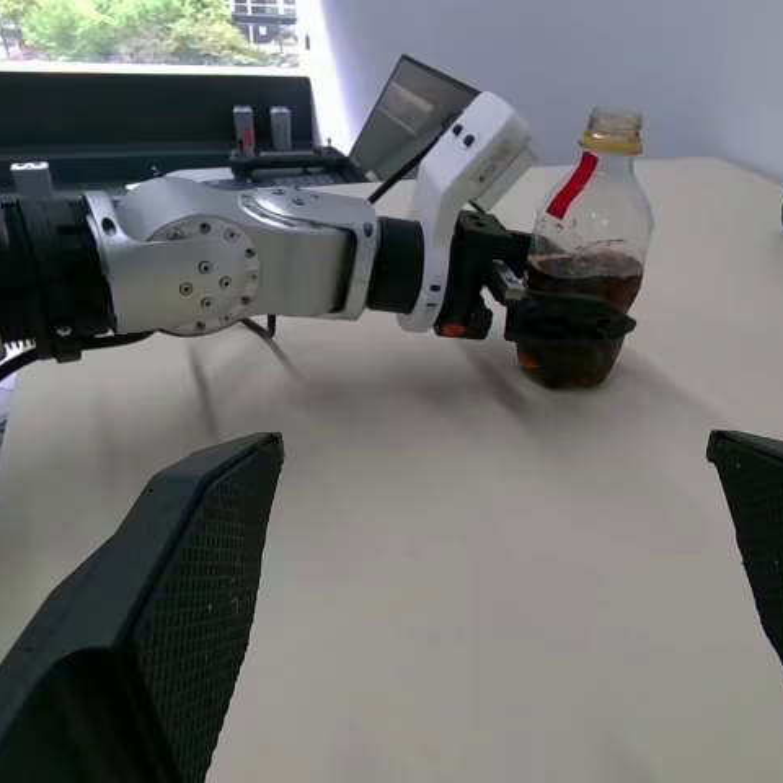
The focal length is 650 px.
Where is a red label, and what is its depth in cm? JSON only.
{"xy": [561, 203], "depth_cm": 33.0}
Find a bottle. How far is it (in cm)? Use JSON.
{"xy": [594, 224], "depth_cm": 32.8}
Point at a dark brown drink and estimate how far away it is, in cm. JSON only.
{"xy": [558, 362], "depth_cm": 37.0}
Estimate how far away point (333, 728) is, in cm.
21.5
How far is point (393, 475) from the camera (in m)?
0.318
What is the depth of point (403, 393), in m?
0.374
